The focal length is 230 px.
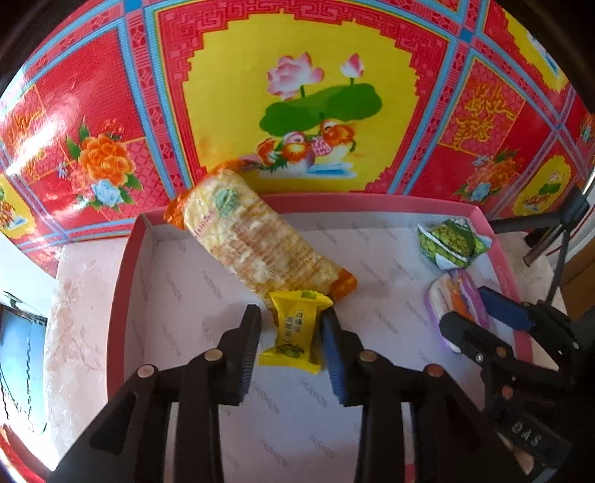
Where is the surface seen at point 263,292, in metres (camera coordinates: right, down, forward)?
(-0.014, 0.022, 0.119)

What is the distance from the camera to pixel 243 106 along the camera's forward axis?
0.326 ft

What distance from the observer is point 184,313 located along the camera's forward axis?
0.13 m

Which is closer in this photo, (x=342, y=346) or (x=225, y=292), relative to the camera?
(x=342, y=346)

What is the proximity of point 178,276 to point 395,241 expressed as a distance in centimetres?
16.3

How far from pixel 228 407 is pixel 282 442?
3.7 cm

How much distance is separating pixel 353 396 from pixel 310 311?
52mm

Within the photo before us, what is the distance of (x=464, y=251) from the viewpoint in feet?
0.44

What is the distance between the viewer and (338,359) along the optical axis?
3.00 inches

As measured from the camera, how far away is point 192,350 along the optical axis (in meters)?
0.12

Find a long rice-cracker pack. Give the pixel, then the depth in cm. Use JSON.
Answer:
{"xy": [256, 246], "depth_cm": 11.5}

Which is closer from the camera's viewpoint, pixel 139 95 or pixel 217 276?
pixel 139 95

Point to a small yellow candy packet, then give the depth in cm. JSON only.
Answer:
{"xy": [296, 333], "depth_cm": 10.7}

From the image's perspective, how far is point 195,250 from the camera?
0.500ft

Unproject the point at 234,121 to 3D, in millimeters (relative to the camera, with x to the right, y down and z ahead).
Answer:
(-29, -69, 106)

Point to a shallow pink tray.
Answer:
(126, 282)

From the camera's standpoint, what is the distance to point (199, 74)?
8.0 centimetres

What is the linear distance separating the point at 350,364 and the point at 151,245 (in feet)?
0.50

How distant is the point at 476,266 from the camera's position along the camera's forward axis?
157 millimetres

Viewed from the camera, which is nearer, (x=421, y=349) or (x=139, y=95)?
(x=139, y=95)
